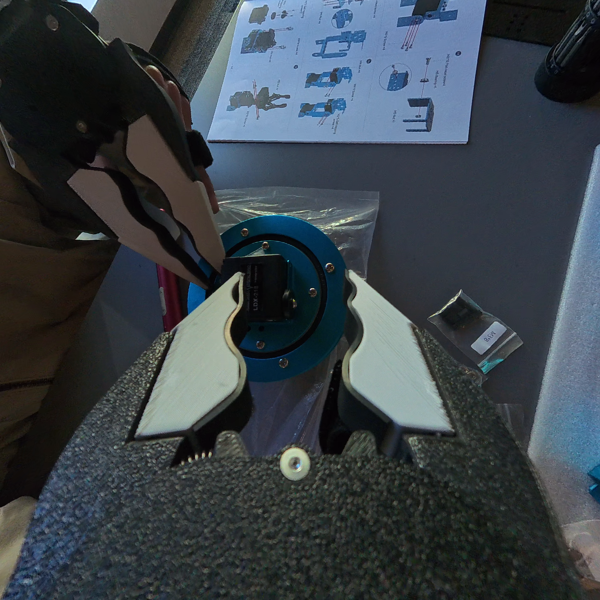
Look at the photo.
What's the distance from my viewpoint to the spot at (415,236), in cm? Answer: The depth is 24.2 cm.
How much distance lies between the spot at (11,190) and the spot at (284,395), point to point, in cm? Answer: Around 34.5 cm.
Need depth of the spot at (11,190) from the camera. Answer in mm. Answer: Approximately 261 mm.
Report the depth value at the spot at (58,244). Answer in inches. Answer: Somewhere near 12.2 in.
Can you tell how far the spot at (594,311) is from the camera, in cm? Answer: I'd say 19.9 cm.
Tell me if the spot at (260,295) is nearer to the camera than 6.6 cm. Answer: no
